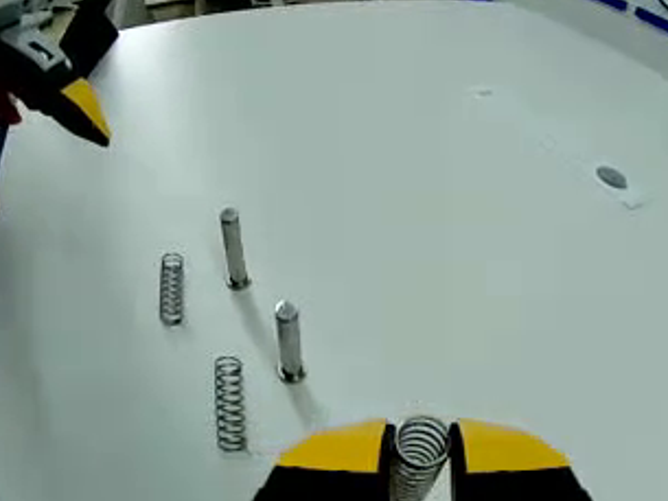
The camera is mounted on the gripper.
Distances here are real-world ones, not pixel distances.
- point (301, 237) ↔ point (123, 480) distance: 21.1 cm
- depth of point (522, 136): 48.0 cm
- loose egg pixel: not visible
